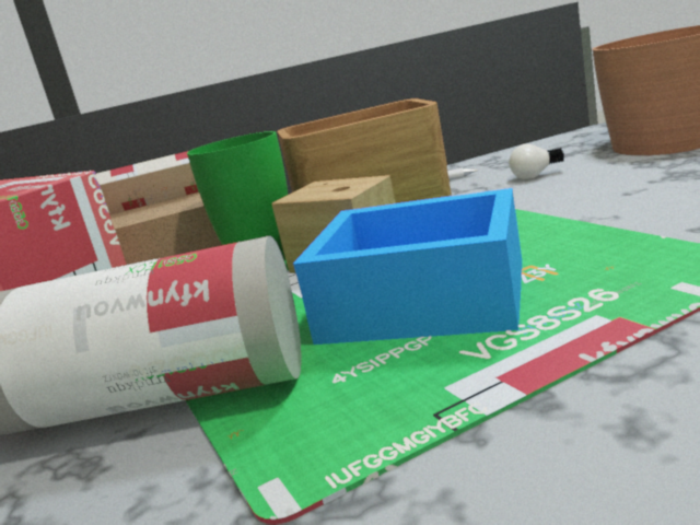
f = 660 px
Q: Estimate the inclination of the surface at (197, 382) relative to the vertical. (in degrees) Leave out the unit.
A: 28
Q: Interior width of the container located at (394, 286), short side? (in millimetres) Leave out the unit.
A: 76
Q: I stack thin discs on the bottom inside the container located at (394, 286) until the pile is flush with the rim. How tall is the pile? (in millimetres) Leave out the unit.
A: 38
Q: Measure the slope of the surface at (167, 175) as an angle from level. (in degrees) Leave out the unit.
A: 53
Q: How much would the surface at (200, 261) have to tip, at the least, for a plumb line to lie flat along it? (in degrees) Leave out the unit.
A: 74
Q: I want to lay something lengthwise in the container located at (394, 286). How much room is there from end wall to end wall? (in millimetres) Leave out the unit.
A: 90
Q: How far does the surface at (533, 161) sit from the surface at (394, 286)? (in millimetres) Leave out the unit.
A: 304
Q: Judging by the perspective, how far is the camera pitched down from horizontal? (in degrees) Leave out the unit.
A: 18
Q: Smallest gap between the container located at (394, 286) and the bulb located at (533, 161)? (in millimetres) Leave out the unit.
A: 202
